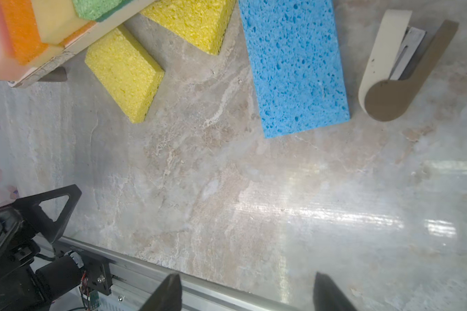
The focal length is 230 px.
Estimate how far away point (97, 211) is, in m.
0.41
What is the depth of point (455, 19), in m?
0.15
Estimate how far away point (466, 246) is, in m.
0.17
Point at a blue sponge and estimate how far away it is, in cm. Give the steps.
Pixel: (288, 20)
Edges: (248, 52), (336, 35)
Span in the image = √((336 - 248)² + (52 - 35)²) = 90 px
Real span ≈ 7.6 cm
Distance = focal length × real span / span in the image = 230 × 7.6 / 90 = 19.4 cm
